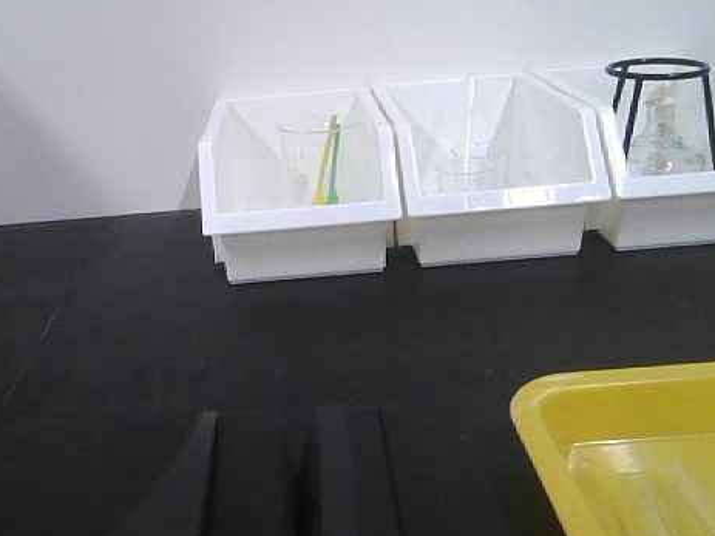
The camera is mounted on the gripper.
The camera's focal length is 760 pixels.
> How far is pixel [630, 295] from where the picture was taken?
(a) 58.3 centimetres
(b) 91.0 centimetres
a
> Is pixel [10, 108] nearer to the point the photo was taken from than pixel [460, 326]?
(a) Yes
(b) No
b
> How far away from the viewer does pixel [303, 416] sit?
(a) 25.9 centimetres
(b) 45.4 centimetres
b
